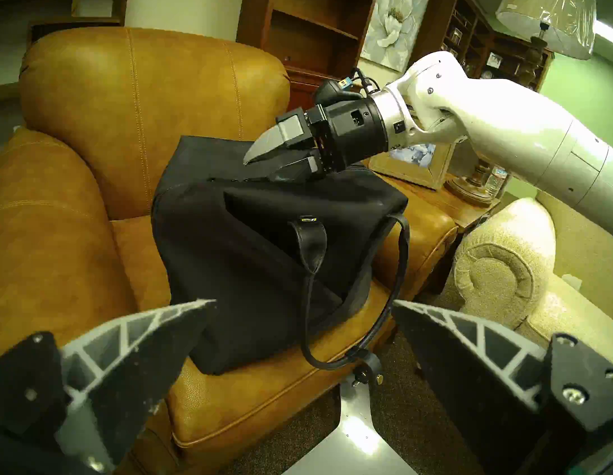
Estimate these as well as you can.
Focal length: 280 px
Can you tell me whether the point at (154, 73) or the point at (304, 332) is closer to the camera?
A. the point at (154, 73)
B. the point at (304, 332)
B. the point at (304, 332)

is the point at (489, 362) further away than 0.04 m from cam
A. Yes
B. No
A. Yes

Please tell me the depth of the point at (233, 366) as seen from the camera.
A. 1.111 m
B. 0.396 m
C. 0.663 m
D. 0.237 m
B. 0.396 m

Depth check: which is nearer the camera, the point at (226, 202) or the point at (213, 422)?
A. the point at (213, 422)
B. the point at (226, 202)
B. the point at (226, 202)

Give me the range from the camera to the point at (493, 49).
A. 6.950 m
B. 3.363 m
B. 3.363 m

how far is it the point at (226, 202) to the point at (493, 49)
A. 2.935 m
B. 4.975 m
B. 4.975 m

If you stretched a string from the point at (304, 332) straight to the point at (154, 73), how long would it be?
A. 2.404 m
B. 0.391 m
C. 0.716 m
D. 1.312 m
C. 0.716 m

